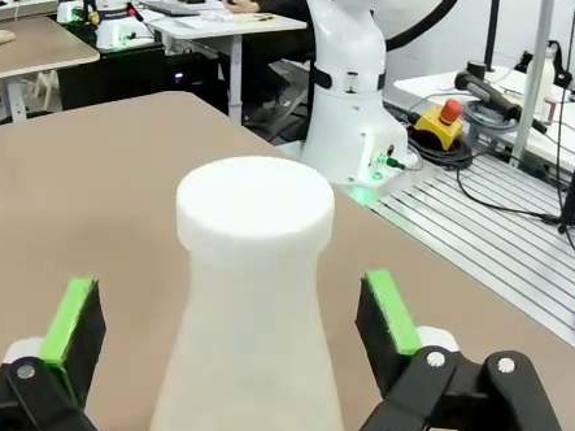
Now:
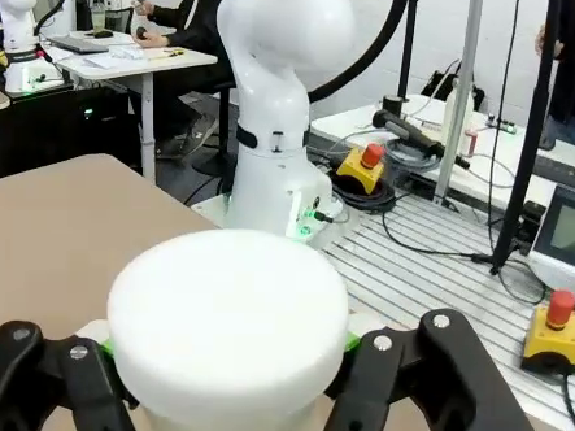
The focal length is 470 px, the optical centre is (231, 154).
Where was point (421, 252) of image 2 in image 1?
[492, 208]
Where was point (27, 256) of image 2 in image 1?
[99, 167]
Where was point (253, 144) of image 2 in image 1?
[328, 85]
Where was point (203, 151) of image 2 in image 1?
[290, 119]
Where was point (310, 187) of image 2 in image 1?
[384, 133]
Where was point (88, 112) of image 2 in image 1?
[179, 76]
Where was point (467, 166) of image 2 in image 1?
[545, 131]
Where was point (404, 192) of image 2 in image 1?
[480, 152]
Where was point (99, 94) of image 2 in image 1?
[190, 59]
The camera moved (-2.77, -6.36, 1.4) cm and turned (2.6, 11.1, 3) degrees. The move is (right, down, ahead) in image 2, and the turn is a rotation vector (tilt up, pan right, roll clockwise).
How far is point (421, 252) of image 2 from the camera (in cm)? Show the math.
In image 1: (492, 208)
Lens distortion: too large to triangulate
Estimated depth ≈ 74.7 cm
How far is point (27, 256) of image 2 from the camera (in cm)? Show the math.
In image 1: (99, 167)
Lens distortion: too large to triangulate
Estimated depth ≈ 48.3 cm
